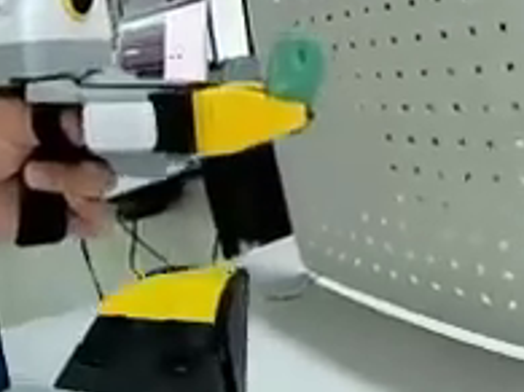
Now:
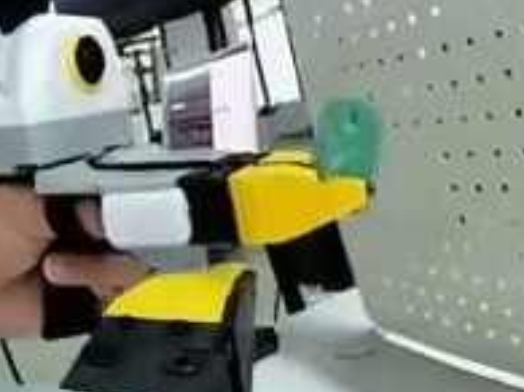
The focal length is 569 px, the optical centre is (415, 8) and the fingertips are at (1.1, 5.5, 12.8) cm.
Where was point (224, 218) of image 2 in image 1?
[185, 129]
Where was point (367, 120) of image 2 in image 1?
[314, 58]
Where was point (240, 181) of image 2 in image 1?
[202, 98]
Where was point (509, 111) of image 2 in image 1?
[443, 69]
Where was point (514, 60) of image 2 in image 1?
[451, 22]
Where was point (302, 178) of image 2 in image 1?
[252, 98]
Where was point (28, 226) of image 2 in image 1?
[15, 134]
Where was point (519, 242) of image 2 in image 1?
[447, 193]
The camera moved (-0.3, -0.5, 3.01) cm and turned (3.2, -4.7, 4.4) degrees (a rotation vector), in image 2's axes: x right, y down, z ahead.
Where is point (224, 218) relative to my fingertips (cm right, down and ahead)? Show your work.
In image 1: (185, 129)
Lens distortion: too large to triangulate
Estimated depth ≈ 18.4 cm
Right of the camera ≈ -6.8 cm
Down from the camera ≈ 7.5 cm
From the fingertips = (right, down, depth) - fingertips = (-6.8, 7.5, 18.4) - (1.1, 5.5, 12.8) = (-7.9, 2.0, 5.6) cm
Between the fingers? no
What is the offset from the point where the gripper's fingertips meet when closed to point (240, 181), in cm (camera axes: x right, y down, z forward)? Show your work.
In image 1: (202, 98)
Lens distortion: too large to triangulate
Estimated depth ≈ 18.7 cm
Right of the camera ≈ -6.1 cm
Down from the camera ≈ 6.1 cm
From the fingertips = (right, down, depth) - fingertips = (-6.1, 6.1, 18.7) - (1.1, 5.5, 12.8) = (-7.2, 0.6, 5.9) cm
Between the fingers? no
